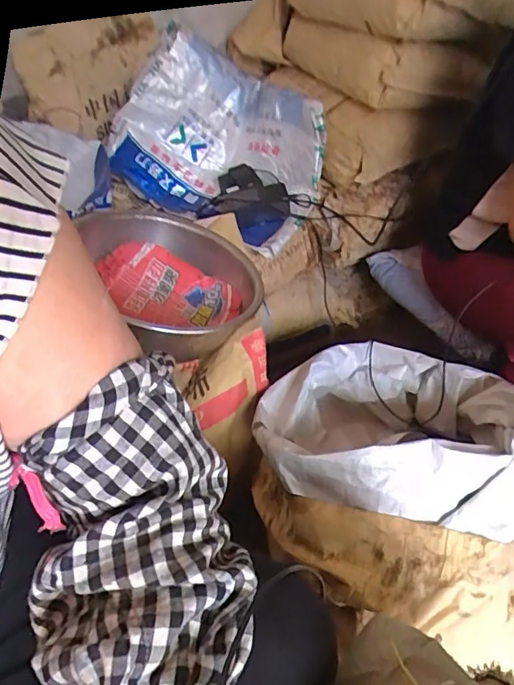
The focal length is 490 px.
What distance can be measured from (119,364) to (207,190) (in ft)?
2.760

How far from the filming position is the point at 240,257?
81.1 centimetres

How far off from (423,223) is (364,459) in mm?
579

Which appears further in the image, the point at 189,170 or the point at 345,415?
the point at 189,170

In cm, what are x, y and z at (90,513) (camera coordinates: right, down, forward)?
(-9.8, 10.1, 28.9)

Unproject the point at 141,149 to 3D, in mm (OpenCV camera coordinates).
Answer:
(-232, -389, 990)

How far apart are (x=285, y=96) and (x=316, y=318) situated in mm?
436

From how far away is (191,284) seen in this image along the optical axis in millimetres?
848

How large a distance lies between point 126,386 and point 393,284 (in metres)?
0.847

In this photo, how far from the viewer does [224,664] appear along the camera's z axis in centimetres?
26.5

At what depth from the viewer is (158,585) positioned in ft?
0.896

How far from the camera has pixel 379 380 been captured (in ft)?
2.679

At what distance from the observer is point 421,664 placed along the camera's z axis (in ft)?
1.197

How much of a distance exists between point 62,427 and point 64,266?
8.5cm

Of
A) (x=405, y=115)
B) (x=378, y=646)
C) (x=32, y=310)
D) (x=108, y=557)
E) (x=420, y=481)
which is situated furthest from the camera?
(x=405, y=115)

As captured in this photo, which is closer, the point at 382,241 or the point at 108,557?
the point at 108,557

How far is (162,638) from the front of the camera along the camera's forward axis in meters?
0.252

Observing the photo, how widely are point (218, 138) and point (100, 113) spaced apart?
24.1cm

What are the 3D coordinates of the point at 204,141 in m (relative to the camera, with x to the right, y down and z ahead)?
(-0.113, -0.430, 1.051)

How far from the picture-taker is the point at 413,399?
2.706ft

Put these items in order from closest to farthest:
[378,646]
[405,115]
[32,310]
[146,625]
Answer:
[32,310], [146,625], [378,646], [405,115]

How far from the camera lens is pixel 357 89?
88.9 centimetres

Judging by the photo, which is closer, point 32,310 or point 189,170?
point 32,310
